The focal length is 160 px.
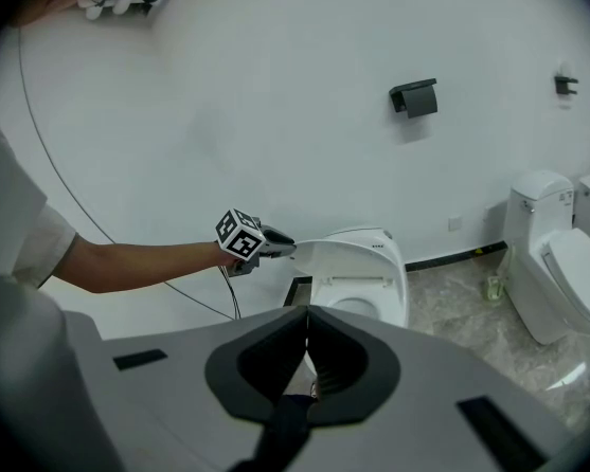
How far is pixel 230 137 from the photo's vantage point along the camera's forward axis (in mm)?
788

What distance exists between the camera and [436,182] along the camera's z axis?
1.965 feet

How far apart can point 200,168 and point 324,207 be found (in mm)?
766

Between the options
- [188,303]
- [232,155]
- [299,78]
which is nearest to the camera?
[299,78]

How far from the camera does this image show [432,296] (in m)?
0.771

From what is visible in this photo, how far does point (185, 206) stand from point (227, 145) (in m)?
0.419

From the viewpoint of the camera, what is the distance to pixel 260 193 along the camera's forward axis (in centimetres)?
96.3

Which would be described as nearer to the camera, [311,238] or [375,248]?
[375,248]

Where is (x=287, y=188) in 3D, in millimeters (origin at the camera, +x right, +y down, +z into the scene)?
(-44, -268, 890)

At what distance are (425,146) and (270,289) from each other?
1.270 m

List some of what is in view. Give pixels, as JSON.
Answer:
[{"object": "toilet", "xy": [359, 270]}]

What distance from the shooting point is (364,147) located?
634 millimetres

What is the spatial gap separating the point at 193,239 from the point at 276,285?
27.45 inches

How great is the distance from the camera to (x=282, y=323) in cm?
8.3

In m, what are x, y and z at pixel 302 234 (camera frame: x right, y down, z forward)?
(0.049, -0.010, 1.066)

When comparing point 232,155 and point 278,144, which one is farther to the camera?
point 232,155

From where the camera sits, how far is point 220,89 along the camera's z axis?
0.624 m

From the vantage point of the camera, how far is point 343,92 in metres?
0.515
